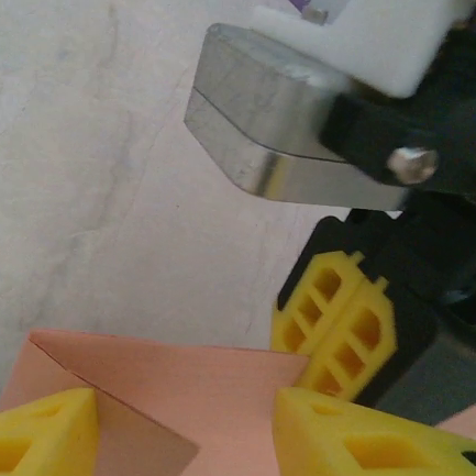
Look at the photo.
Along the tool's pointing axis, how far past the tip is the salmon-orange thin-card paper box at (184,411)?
2.2 centimeters.
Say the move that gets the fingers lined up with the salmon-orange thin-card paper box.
Left by 0.0 centimeters; down by 2.4 centimeters.
